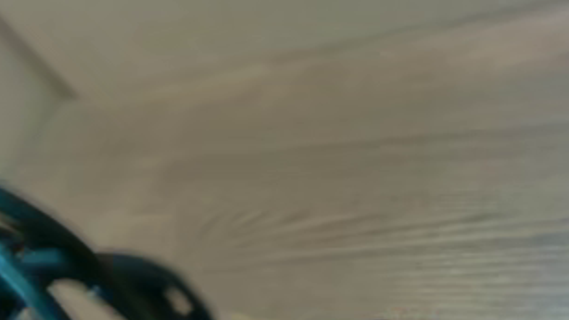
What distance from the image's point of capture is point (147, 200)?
763mm

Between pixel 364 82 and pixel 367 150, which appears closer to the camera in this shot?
pixel 367 150

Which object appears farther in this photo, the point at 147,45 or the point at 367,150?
the point at 147,45

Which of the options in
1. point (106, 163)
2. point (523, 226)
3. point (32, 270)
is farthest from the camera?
point (106, 163)

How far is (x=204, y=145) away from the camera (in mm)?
775

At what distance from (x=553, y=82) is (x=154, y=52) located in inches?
22.56

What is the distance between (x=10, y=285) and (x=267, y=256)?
45.8 cm

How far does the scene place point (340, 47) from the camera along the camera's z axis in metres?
0.765

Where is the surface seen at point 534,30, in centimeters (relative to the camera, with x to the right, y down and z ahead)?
(24.2, -12.4, 61.0)

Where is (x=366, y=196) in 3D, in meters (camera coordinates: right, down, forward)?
(0.077, 0.036, 0.578)

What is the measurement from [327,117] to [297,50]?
0.156m

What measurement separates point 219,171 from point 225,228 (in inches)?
3.71

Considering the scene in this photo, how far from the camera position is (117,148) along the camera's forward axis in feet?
2.924

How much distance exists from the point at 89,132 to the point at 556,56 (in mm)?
697

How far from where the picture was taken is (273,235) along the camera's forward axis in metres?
0.606

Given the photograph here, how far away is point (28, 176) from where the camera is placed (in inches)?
38.81

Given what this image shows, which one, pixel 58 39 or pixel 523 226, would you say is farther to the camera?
pixel 58 39

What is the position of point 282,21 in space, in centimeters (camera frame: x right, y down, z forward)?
(-0.4, -17.2, 77.8)

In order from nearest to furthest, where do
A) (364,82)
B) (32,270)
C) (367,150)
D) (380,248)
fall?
(32,270) → (380,248) → (367,150) → (364,82)

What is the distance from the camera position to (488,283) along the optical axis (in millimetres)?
457

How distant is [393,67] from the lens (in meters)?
0.686

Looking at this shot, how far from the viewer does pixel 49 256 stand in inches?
5.69

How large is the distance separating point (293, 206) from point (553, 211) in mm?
247
